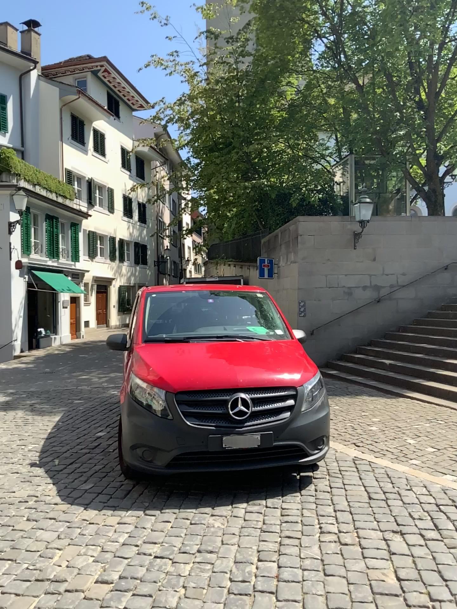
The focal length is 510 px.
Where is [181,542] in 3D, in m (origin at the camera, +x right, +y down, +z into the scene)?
(-0.31, 1.55, 3.28)

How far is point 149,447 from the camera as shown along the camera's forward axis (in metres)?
4.30

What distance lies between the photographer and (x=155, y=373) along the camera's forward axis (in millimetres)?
4230

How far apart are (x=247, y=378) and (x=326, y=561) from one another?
1.48 meters

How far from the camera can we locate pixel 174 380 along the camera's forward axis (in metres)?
4.12

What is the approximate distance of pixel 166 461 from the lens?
431cm

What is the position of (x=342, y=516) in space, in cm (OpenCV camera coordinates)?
(81, 153, 362)

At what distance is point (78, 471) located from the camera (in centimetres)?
462

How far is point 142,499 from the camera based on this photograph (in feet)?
13.4

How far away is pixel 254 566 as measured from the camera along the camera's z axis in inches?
117

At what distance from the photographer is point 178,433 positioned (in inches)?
161

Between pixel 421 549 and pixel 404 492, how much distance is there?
3.03 feet

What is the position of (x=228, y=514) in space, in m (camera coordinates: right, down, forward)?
(-0.01, 1.57, 3.77)

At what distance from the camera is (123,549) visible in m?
3.17
